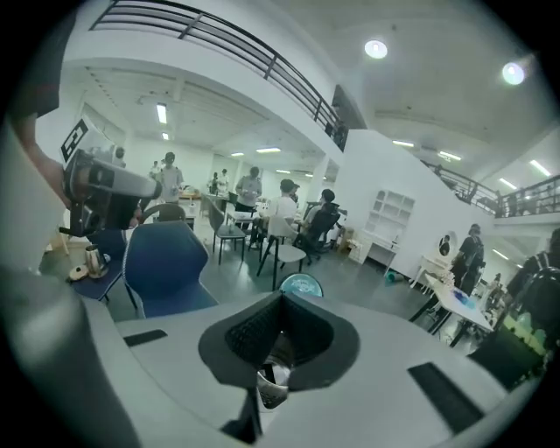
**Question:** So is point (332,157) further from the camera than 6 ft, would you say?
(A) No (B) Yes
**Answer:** (B)

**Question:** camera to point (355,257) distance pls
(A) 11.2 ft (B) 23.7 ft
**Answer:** (A)

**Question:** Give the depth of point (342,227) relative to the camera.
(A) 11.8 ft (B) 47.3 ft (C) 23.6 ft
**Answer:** (A)

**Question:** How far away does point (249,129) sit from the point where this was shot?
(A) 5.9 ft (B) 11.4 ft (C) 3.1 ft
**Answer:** (B)

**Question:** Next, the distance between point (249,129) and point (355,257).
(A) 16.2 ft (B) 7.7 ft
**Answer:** (A)

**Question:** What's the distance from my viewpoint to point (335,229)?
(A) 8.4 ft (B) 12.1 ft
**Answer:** (B)

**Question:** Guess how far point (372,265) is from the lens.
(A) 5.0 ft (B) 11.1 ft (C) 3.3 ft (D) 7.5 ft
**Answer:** (B)

